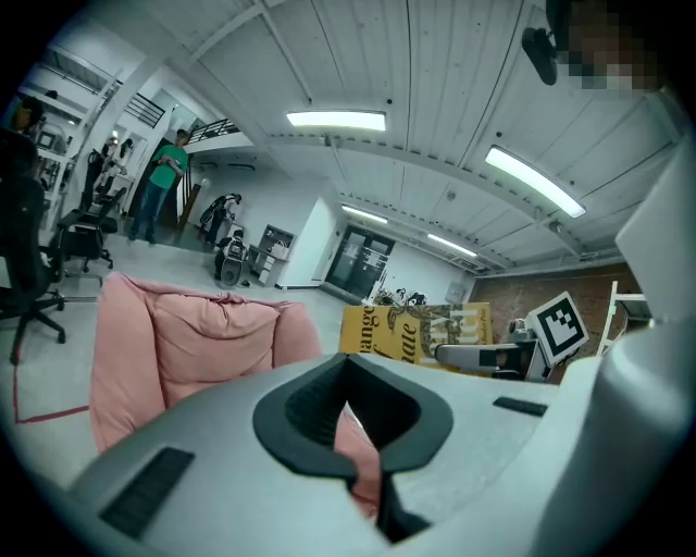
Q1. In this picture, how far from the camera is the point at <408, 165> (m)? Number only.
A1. 1.96

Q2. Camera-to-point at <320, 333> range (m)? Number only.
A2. 2.47

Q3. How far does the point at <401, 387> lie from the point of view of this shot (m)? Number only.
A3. 0.06

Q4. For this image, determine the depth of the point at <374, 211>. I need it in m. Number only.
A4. 3.94

